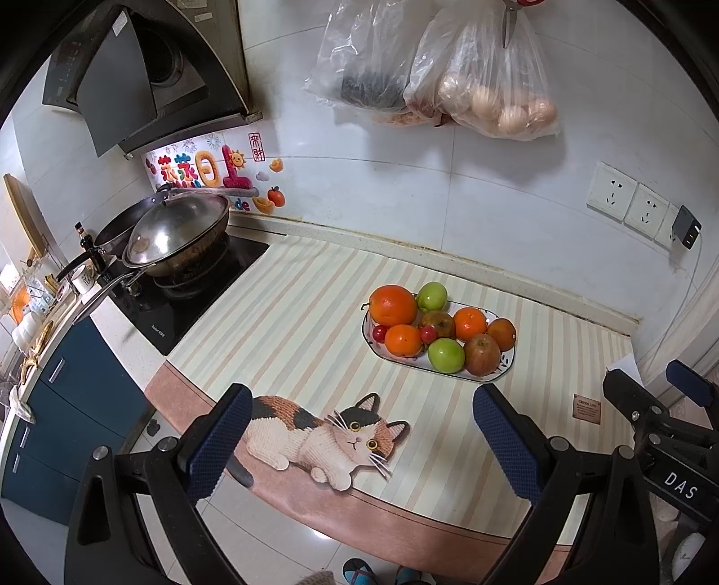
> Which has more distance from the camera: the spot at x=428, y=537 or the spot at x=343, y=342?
spot at x=343, y=342
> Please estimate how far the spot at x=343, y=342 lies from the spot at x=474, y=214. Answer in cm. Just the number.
34.9
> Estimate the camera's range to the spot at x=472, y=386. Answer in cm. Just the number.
41.9
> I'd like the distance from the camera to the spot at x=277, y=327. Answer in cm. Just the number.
52.5
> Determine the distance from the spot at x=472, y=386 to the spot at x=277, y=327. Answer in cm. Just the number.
37.7
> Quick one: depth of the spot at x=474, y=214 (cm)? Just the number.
48.5
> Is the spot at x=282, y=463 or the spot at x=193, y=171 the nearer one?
spot at x=282, y=463
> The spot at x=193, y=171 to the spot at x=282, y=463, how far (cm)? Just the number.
90.7
